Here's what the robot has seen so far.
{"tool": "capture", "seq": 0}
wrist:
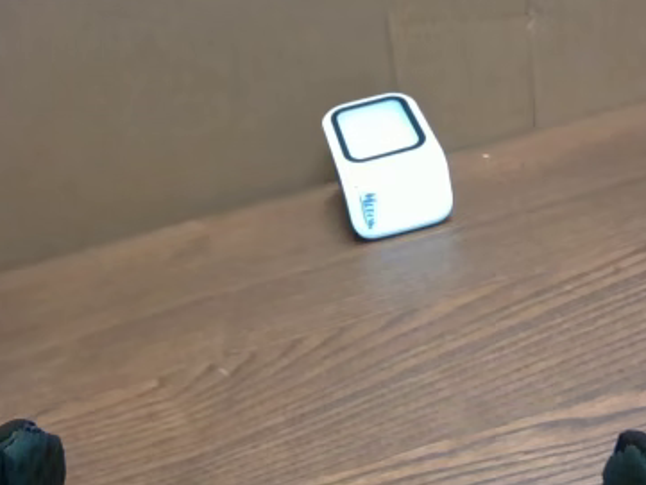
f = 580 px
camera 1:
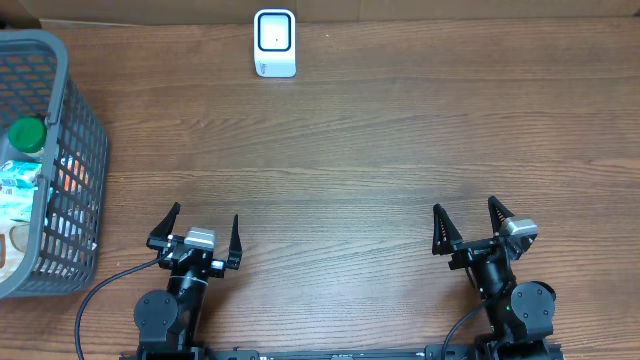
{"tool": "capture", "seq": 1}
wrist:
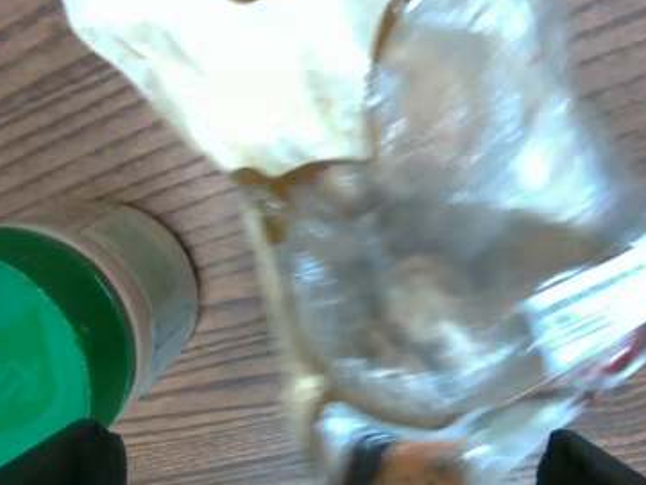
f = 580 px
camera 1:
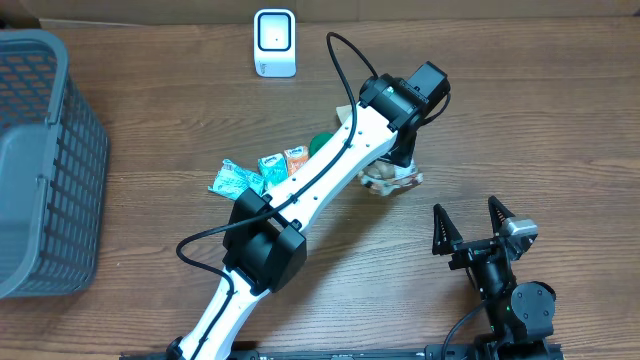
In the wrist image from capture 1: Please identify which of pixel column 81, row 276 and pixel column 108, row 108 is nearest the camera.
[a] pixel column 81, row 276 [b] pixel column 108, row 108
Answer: [a]
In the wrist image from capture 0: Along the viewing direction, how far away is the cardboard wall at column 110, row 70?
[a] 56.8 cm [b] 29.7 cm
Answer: [a]
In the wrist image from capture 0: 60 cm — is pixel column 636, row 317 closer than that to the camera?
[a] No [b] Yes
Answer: [b]
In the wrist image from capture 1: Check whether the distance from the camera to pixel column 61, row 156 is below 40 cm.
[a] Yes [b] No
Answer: [a]
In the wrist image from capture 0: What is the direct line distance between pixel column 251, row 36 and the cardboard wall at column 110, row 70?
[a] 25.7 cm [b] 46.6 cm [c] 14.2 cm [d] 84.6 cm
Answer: [c]
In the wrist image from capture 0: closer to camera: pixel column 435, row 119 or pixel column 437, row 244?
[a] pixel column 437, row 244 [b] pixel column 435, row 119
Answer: [a]
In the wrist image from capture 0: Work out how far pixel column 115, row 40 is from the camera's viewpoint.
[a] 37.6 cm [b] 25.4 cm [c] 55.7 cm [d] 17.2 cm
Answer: [c]
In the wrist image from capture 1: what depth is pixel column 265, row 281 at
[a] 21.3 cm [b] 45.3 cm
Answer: [a]
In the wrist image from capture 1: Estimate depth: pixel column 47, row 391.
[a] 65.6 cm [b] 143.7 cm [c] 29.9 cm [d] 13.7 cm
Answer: [d]
